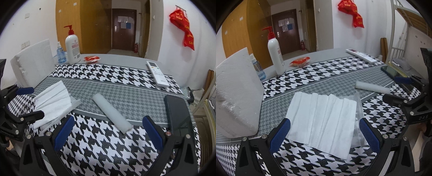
I want to know how far the red packet at (300, 61) is from the surface at (302, 44).
1. 199.8 cm
2. 341.2 cm
-> 2
Which is more close to camera, the tissue at (322, 121) or the pump bottle at (276, 54)?
1. the pump bottle
2. the tissue
-> 2
Could you check which is nearer to the camera, the red packet at (300, 61) or the surface at (284, 155)?
1. the surface at (284, 155)
2. the red packet at (300, 61)
-> 1
What's the distance to the surface at (350, 72) from the camera position?
1. 44.0 cm
2. 26.6 cm
-> 2
